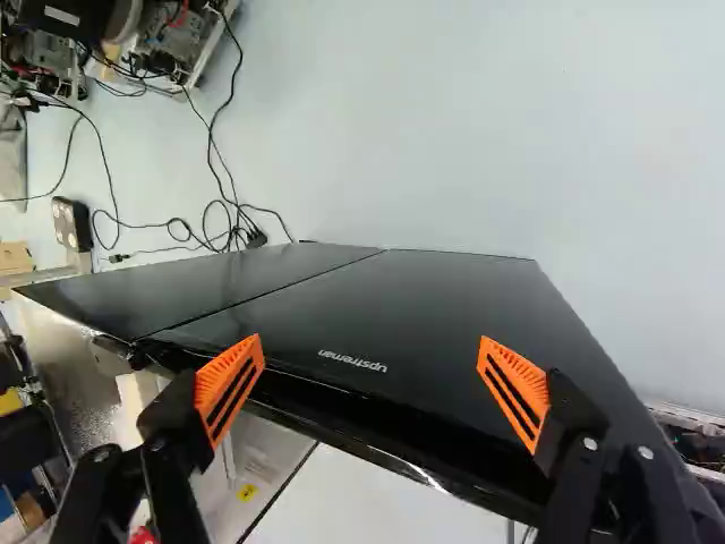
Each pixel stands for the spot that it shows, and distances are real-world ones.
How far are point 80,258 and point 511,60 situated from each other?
280.6cm

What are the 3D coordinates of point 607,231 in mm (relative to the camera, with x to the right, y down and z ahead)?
(632, -139, 722)

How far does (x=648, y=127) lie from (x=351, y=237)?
2.900 feet

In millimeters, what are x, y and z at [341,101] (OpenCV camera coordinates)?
(-111, -634, 940)

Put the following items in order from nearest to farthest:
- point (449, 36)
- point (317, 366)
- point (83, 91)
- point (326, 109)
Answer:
point (317, 366), point (449, 36), point (326, 109), point (83, 91)

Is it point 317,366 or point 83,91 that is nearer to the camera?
point 317,366

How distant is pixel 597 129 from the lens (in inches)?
26.94

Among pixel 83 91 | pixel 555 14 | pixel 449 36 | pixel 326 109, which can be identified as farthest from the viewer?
pixel 83 91

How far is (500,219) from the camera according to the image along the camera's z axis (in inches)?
32.50

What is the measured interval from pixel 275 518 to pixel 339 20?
8.500 feet

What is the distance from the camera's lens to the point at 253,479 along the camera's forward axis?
0.58 m

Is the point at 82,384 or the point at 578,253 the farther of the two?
the point at 578,253

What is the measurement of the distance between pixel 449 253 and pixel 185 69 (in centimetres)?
128.1

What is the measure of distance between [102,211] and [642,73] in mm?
2684

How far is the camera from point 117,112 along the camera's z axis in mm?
1463

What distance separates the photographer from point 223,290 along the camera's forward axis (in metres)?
0.45

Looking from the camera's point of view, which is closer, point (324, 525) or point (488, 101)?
point (488, 101)

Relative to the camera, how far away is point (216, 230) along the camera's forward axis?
1.34 metres

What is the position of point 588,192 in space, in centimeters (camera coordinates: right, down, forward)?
(57.8, -24.5, 72.1)

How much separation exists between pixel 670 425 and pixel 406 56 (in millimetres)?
1311

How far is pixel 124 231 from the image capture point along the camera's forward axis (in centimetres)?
169.5

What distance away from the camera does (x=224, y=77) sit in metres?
1.11

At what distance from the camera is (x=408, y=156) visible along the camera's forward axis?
0.90 metres
